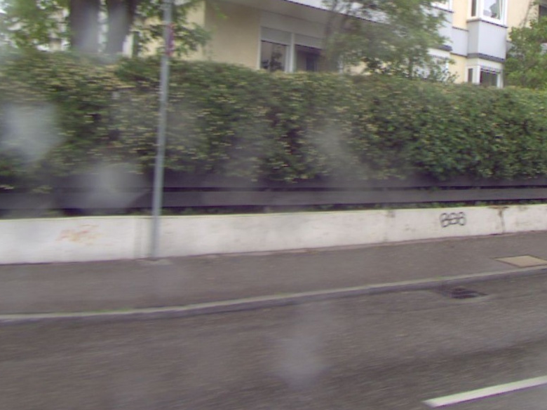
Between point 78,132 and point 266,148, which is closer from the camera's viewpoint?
point 78,132

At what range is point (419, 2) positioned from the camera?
11.6 metres

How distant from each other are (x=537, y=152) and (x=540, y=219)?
1.22 metres

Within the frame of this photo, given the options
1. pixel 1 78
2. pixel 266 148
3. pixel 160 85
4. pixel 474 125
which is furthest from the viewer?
pixel 474 125

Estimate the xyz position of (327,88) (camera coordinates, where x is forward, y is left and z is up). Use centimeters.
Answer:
(936, -76, 153)

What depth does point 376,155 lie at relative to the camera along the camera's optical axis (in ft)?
32.4

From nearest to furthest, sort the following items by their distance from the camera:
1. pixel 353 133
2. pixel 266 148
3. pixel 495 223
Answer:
pixel 266 148
pixel 353 133
pixel 495 223

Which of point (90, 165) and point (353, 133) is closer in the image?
point (90, 165)

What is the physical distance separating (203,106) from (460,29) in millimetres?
15196

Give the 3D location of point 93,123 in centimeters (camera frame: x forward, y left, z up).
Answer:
(813, 209, 93)

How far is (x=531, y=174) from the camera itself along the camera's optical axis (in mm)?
11826

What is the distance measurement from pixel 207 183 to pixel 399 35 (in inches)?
172

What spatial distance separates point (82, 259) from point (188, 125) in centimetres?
194

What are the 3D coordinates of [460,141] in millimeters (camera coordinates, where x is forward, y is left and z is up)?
(10640, -2937, 958)

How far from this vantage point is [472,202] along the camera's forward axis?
1115 cm

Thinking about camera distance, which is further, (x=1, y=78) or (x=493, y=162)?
(x=493, y=162)

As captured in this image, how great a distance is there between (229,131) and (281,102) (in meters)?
0.87

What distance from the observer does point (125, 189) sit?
8.16 m

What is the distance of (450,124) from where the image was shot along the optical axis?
34.1 feet

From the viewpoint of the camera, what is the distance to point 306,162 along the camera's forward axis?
30.4ft

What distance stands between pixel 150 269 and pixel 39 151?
1809 millimetres

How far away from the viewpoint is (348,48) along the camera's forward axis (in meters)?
10.2

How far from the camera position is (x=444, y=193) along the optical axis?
35.6ft
